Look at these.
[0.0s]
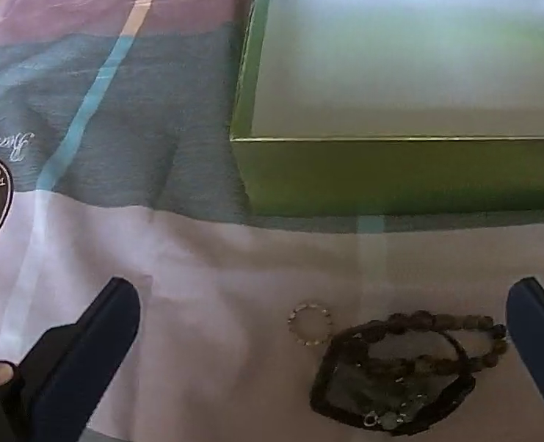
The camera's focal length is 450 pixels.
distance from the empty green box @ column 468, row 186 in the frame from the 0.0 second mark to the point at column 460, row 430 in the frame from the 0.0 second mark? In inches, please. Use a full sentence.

The estimated distance from the point at column 460, row 430 in the frame from the 0.0 second mark to the empty green box @ column 468, row 186 in the frame from the 0.0 second mark is 4.8in.

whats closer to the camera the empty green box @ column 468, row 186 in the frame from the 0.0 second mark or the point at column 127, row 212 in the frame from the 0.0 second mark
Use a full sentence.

Weighing the empty green box @ column 468, row 186 in the frame from the 0.0 second mark against the point at column 127, row 212 in the frame from the 0.0 second mark for camera distance, the nearer is the empty green box @ column 468, row 186 in the frame from the 0.0 second mark.

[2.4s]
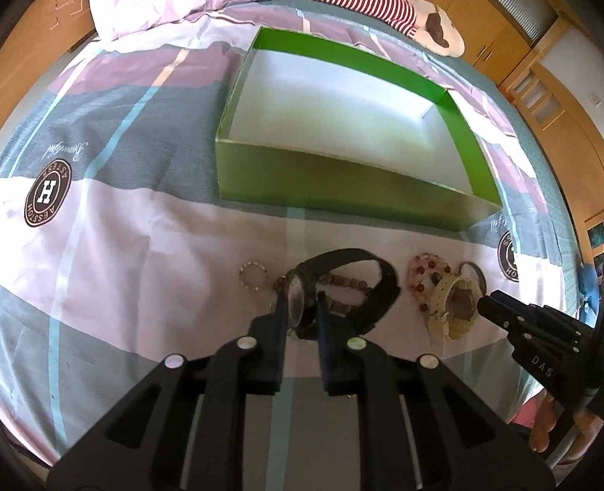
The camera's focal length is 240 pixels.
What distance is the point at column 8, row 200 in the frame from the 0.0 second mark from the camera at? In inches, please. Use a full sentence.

In camera coordinates, the point at column 8, row 200 in the frame from the 0.0 second mark has a depth of 10.8in.

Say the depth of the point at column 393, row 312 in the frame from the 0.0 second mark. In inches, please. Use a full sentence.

Along the camera's viewing axis, the point at column 393, row 312 in the frame from the 0.0 second mark is 8.6in out.

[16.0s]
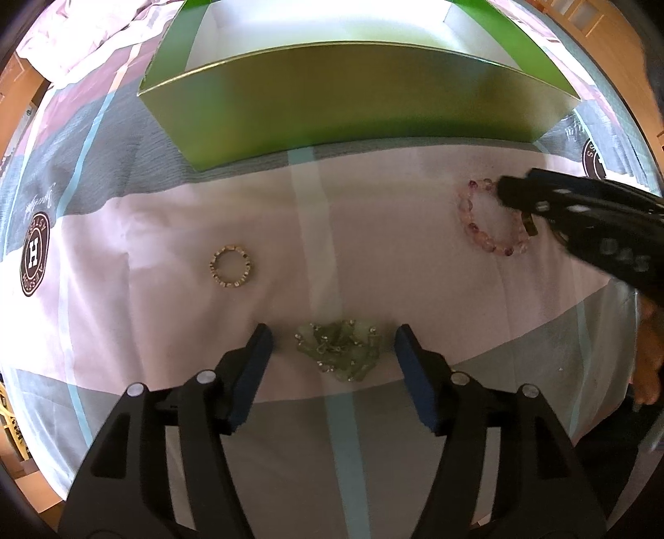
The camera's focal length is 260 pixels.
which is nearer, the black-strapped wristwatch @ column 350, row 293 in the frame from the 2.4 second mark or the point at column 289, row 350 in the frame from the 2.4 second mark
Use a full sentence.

Measured from the camera, the closer of the black-strapped wristwatch @ column 350, row 293 in the frame from the 2.4 second mark and the point at column 289, row 350 in the frame from the 2.4 second mark is the point at column 289, row 350 in the frame from the 2.4 second mark.

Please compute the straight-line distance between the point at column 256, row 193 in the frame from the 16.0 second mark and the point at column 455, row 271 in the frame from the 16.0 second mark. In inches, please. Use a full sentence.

distance from the point at column 256, row 193 in the frame from the 16.0 second mark to the point at column 455, row 271 in the frame from the 16.0 second mark is roughly 4.6in

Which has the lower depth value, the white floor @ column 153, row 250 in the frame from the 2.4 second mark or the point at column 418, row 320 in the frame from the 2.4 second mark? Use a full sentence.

From the camera's viewpoint, the closer of the white floor @ column 153, row 250 in the frame from the 2.4 second mark and the point at column 418, row 320 in the frame from the 2.4 second mark is the white floor @ column 153, row 250 in the frame from the 2.4 second mark.

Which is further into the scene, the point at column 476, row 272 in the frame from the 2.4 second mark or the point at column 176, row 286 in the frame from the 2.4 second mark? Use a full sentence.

Of the pair the point at column 476, row 272 in the frame from the 2.4 second mark and the point at column 176, row 286 in the frame from the 2.4 second mark, the one farther out is the point at column 476, row 272 in the frame from the 2.4 second mark.

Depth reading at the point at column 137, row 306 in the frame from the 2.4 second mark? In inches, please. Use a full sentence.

The image puts the point at column 137, row 306 in the frame from the 2.4 second mark at a depth of 5.5in.

